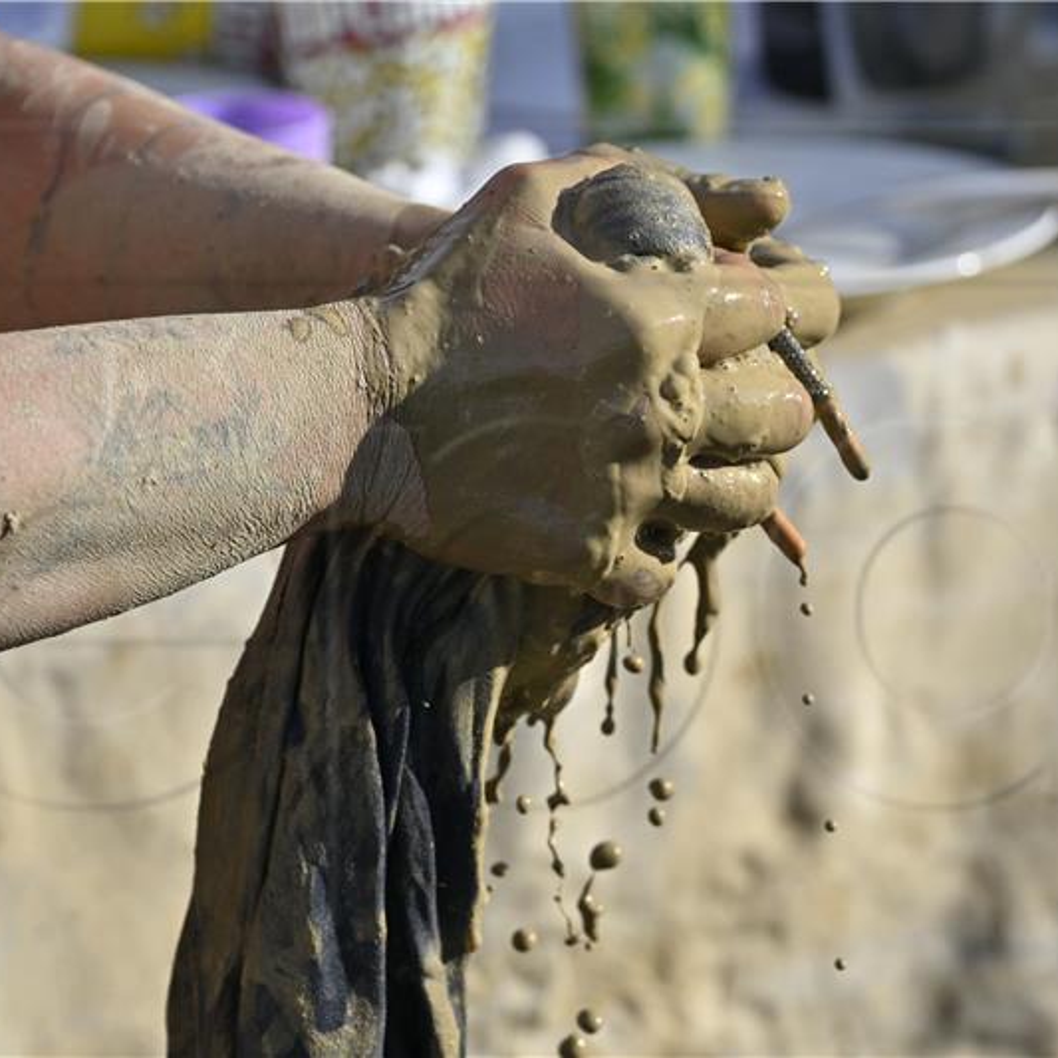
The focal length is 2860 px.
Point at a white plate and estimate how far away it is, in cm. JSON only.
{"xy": [866, 179], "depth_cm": 119.9}
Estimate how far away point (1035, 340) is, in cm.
111.1
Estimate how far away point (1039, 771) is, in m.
1.103
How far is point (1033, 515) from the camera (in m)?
1.105
